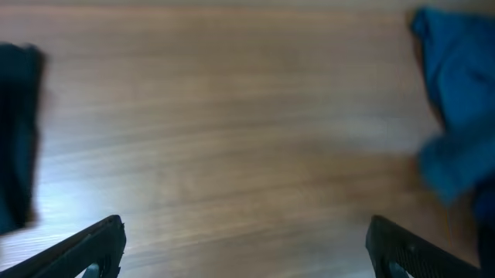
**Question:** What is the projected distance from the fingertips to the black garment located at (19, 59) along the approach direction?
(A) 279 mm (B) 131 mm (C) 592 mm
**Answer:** (A)

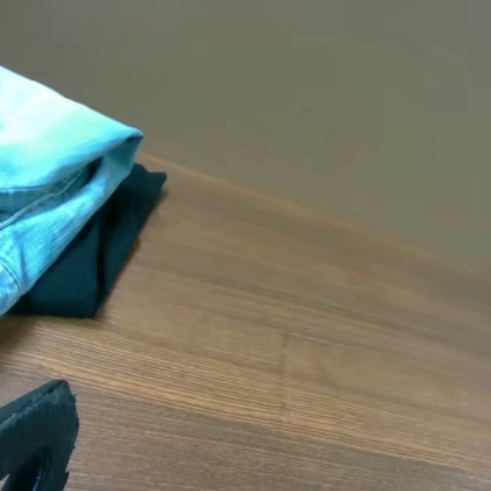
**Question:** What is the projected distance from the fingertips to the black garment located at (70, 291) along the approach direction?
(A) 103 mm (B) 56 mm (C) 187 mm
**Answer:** (C)

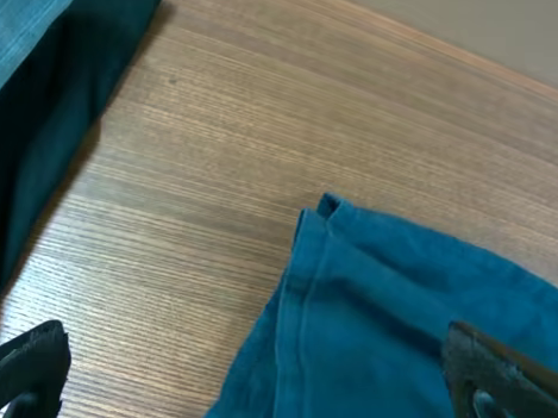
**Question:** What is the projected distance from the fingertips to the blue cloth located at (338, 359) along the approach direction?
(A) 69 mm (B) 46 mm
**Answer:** (A)

